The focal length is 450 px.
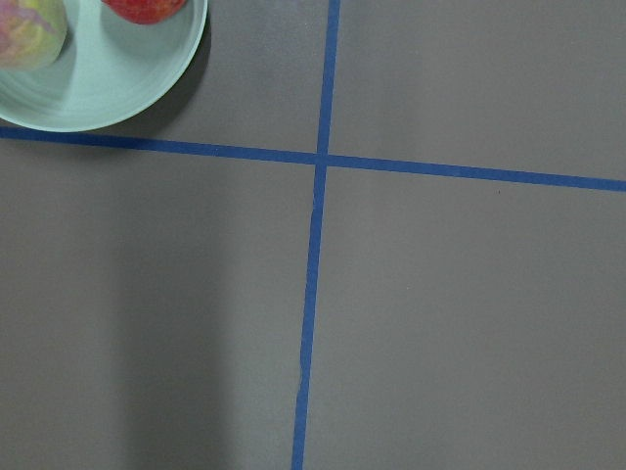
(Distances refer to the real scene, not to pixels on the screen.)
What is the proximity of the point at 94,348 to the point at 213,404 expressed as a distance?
115 millimetres

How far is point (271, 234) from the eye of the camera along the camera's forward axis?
0.400 m

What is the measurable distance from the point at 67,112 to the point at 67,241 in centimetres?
10.9

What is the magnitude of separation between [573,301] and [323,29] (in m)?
0.337

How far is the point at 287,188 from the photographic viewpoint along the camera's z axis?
15.74 inches

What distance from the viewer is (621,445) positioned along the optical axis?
0.424 metres

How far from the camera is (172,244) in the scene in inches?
15.51

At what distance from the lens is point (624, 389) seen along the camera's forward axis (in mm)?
423

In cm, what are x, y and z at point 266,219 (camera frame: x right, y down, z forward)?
(-4.1, -1.2, 39.9)

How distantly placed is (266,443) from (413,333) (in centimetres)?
16.4

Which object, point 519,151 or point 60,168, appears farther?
point 519,151

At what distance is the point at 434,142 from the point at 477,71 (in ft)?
0.248

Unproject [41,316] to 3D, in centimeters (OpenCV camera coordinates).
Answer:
(-23.4, 7.2, 38.8)

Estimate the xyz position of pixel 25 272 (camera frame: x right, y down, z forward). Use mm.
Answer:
(-246, 34, 386)

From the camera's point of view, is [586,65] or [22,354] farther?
[586,65]

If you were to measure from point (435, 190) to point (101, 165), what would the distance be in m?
0.295

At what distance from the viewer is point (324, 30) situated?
0.399 meters

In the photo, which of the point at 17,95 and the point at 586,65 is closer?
the point at 17,95

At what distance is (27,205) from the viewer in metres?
0.386

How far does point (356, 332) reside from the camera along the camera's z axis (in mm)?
406

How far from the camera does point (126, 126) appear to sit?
0.390 m
